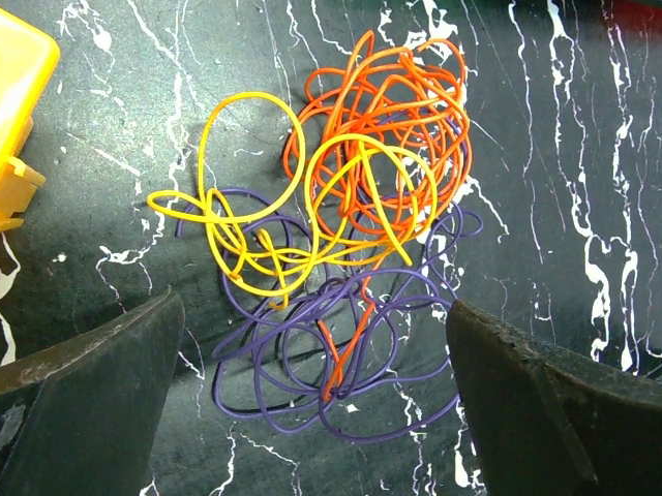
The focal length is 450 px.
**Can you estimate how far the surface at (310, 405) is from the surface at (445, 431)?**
9.5 centimeters.

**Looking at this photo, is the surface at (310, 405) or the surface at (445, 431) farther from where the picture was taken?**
The surface at (445, 431).

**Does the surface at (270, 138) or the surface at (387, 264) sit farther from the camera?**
The surface at (387, 264).

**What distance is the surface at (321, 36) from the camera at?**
20.4 centimeters.

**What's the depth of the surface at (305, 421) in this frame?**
21.7 centimeters.

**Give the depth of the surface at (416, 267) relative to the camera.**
24.2 centimeters.

